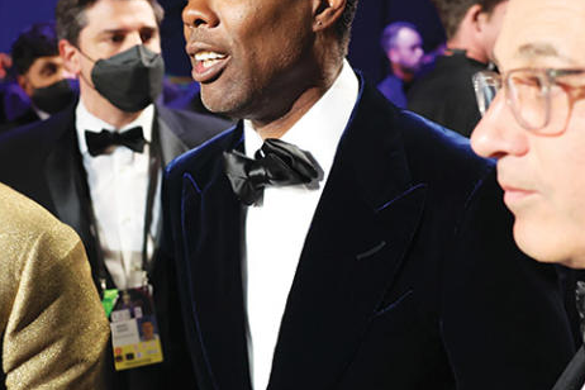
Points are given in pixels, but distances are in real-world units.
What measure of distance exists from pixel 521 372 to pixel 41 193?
6.55ft

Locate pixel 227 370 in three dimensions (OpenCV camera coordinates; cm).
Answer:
(-12, 31, 154)

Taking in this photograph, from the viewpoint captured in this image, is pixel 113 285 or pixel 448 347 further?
pixel 113 285

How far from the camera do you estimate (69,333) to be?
1.55 m

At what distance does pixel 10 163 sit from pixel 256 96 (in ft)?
5.57

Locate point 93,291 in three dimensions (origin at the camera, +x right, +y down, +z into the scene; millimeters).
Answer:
(-375, 182, 1630)

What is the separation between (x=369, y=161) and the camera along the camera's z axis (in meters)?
1.54

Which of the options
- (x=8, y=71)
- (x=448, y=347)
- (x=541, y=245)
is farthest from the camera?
(x=8, y=71)

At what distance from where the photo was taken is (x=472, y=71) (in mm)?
3849

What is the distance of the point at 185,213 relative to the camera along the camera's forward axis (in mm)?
1743

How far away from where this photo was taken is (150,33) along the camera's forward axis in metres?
3.16

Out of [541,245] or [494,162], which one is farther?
[494,162]

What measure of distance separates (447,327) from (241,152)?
0.54 meters

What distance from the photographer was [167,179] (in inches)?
73.2

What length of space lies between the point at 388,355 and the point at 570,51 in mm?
653

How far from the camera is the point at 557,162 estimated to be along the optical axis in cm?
94

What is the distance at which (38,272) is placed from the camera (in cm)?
152

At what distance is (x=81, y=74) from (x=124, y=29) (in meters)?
0.23

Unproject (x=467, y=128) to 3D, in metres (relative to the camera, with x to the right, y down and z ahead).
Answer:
(0.75, -0.29, 3.84)

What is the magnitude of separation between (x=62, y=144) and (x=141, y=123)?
280 millimetres

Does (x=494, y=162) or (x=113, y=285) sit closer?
(x=494, y=162)

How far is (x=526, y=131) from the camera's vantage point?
0.96m

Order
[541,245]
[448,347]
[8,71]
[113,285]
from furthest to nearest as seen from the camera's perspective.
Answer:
[8,71] > [113,285] > [448,347] > [541,245]
